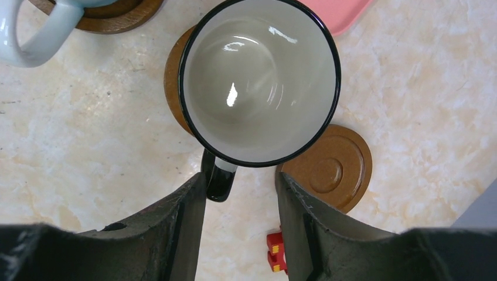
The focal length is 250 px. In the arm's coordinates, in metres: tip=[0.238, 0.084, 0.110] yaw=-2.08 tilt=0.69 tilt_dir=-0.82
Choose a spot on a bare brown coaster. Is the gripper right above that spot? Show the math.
Bare brown coaster: pixel (332, 169)
Going straight down, the gripper lands at: (218, 142)
Gap right in the picture: about 0.121 m
Gap up in the picture: about -0.033 m
Picture right, in the arm's axes = (cos(yaw), sin(yaw)) = (cos(-2.08), sin(-2.08)) = (-0.487, -0.873)
Picture up, in the arm's axes = (-sin(yaw), cos(yaw)) = (0.873, -0.487)
Move = gap right * picture right + gap up * picture up = 0.121 * (-0.487, -0.873) + (-0.033) * (0.873, -0.487) = (-0.088, -0.090) m
Goal = tip + move = (0.238, 0.084) + (-0.088, -0.090) = (0.150, -0.006) m
Distance to move = sqrt((-0.088)^2 + (-0.090)^2) = 0.126 m
Lined up (within 0.02 m)? 0.126 >= 0.02, so no
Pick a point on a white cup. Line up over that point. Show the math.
White cup: pixel (30, 55)
Going straight down, the gripper lands at: (218, 142)
Gap right in the picture: about -0.110 m
Gap up in the picture: about 0.067 m
Picture right, in the arm's axes = (cos(yaw), sin(yaw)) = (cos(-2.08), sin(-2.08)) = (-0.487, -0.873)
Picture up, in the arm's axes = (-sin(yaw), cos(yaw)) = (0.873, -0.487)
Move = gap right * picture right + gap up * picture up = -0.110 * (-0.487, -0.873) + 0.067 * (0.873, -0.487) = (0.112, 0.063) m
Goal = tip + move = (0.238, 0.084) + (0.112, 0.063) = (0.350, 0.147) m
Distance to move = sqrt(0.112^2 + 0.063^2) = 0.129 m
Lined up before moving (within 0.02 m)? 0.129 >= 0.02, so no
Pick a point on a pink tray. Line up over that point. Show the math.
Pink tray: pixel (339, 12)
Going straight down, the gripper lands at: (218, 142)
Gap right in the picture: about 0.113 m
Gap up in the picture: about 0.122 m
Picture right, in the arm's axes = (cos(yaw), sin(yaw)) = (cos(-2.08), sin(-2.08)) = (-0.487, -0.873)
Picture up, in the arm's axes = (-sin(yaw), cos(yaw)) = (0.873, -0.487)
Move = gap right * picture right + gap up * picture up = 0.113 * (-0.487, -0.873) + 0.122 * (0.873, -0.487) = (0.051, -0.158) m
Goal = tip + move = (0.238, 0.084) + (0.051, -0.158) = (0.289, -0.074) m
Distance to move = sqrt(0.051^2 + (-0.158)^2) = 0.166 m
Lined up before moving (within 0.02 m)? 0.166 >= 0.02, so no
